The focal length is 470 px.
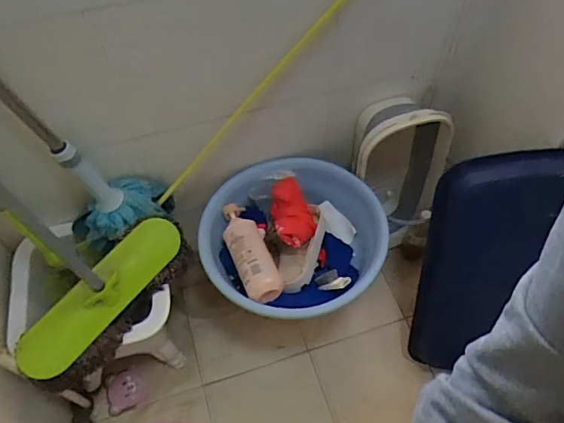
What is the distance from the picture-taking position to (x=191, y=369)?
4.316 feet

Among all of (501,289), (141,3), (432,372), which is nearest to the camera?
(141,3)

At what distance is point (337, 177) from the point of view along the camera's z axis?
3.893 feet

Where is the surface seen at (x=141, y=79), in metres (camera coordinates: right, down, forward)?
(-0.344, -0.323, 1.152)

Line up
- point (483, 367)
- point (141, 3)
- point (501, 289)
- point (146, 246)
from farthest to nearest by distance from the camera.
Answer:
point (501, 289)
point (146, 246)
point (141, 3)
point (483, 367)

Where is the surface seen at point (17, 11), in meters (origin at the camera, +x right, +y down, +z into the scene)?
(-0.539, -0.407, 0.963)

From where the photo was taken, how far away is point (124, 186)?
1.102 m

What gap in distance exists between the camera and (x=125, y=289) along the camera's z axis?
1031 millimetres

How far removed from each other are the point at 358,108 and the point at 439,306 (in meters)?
0.574

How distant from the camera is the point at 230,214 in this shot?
116.8 cm

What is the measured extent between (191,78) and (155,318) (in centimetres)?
72.2

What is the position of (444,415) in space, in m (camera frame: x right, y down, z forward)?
(0.125, 0.157, 0.359)

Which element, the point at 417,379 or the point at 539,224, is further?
the point at 417,379

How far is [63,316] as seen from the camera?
96.9 centimetres

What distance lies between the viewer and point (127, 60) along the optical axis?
110.7 cm

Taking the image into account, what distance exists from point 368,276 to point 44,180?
2.772 feet

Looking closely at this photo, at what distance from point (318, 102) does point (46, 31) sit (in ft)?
2.040

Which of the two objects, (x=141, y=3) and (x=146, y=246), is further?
(x=146, y=246)

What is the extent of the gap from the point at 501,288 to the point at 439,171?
48.1 cm

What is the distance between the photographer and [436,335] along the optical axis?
1.275 m

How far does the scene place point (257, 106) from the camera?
107.9cm

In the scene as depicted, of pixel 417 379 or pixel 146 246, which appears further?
pixel 417 379

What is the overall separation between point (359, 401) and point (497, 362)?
100.1 cm
